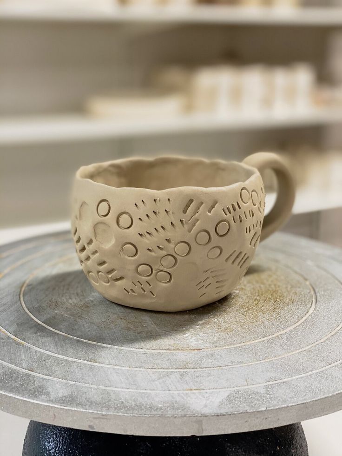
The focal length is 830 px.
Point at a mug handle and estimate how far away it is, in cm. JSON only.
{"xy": [282, 190], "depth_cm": 49.3}
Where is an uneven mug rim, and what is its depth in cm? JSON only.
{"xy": [160, 159], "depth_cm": 50.7}
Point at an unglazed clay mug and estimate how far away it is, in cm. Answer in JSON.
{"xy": [174, 227], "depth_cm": 41.6}
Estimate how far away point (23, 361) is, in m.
0.39
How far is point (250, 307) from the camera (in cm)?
44.2
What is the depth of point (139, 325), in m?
0.42
